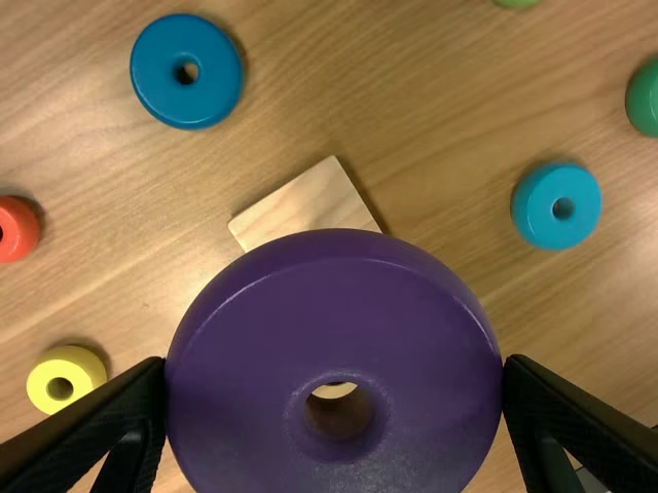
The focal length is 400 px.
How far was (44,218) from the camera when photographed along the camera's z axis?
10.45 inches

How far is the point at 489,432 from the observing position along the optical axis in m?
0.087

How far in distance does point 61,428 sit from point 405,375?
61 millimetres

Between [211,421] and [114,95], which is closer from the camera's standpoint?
[211,421]

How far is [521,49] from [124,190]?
28.8 centimetres

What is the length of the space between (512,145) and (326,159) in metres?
0.138

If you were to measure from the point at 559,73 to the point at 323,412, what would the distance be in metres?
0.294

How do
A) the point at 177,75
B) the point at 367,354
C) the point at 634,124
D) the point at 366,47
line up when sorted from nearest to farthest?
the point at 367,354
the point at 177,75
the point at 366,47
the point at 634,124

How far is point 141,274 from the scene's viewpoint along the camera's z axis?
0.917 ft

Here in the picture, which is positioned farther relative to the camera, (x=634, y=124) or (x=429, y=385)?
(x=634, y=124)

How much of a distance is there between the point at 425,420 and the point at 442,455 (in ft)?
0.033

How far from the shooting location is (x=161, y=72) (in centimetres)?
23.8

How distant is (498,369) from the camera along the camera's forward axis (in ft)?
0.280

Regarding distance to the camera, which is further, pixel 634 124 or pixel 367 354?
pixel 634 124

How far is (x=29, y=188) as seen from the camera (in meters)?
0.261

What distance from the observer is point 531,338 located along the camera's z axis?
32.0cm

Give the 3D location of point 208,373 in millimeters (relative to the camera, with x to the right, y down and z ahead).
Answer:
(-25, 26, 80)

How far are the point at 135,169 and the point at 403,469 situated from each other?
25.1 cm

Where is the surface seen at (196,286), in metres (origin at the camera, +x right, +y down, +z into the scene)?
(-0.096, 0.030, 0.285)

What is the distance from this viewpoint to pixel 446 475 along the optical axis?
0.292 feet

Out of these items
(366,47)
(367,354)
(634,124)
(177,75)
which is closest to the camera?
(367,354)

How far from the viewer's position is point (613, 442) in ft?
0.188

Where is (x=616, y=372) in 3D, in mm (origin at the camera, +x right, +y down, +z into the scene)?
(239, 108, 335)
